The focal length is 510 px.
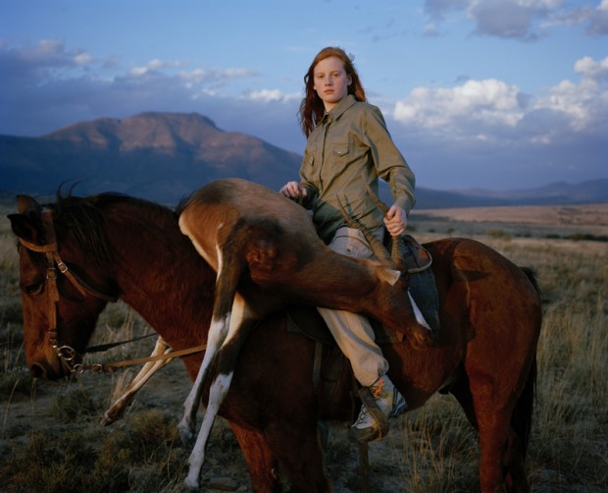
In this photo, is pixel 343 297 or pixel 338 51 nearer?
pixel 343 297

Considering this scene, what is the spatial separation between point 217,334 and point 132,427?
10.6 ft

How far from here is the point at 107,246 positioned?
9.18ft

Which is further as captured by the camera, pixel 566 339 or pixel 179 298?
pixel 566 339

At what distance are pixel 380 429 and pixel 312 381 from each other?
17.9 inches

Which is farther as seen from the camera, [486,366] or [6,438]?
[6,438]

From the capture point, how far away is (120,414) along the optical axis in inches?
129

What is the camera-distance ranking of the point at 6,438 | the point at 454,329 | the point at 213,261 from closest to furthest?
1. the point at 213,261
2. the point at 454,329
3. the point at 6,438

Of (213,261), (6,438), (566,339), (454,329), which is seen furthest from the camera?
(566,339)

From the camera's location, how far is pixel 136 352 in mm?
7273

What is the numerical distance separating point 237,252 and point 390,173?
1.25m

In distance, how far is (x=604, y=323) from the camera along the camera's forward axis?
29.8ft

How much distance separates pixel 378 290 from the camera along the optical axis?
2.69 m

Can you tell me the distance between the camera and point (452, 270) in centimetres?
334

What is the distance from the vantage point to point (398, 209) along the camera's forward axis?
2.93m

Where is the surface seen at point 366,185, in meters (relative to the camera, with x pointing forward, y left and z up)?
(3.10, -0.38, 0.37)

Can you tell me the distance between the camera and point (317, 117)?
3803mm

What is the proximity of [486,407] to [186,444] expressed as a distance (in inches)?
79.2

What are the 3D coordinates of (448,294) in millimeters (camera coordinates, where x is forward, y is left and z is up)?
(3273, -927, -305)

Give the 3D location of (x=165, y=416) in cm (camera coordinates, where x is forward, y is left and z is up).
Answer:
(517, 140, -172)

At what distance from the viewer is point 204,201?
274 cm

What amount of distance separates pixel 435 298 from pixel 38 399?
16.2 feet

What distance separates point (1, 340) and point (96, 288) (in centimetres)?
571
